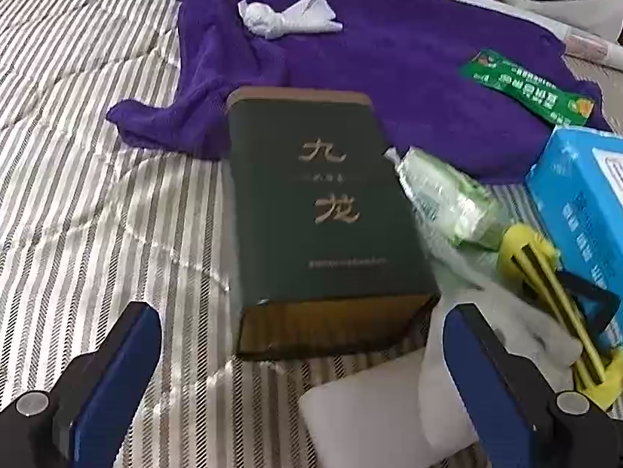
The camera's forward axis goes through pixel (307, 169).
Question: Measured from the camera, what are the coordinates of the dark green book along x forward, y right, z down? Please use cm.
Answer: (17.0, 1.1, 3.1)

Question: camera frame is x forward, y right, z down. where is the bagged green packet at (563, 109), in cm?
Answer: (35.7, 23.0, -7.0)

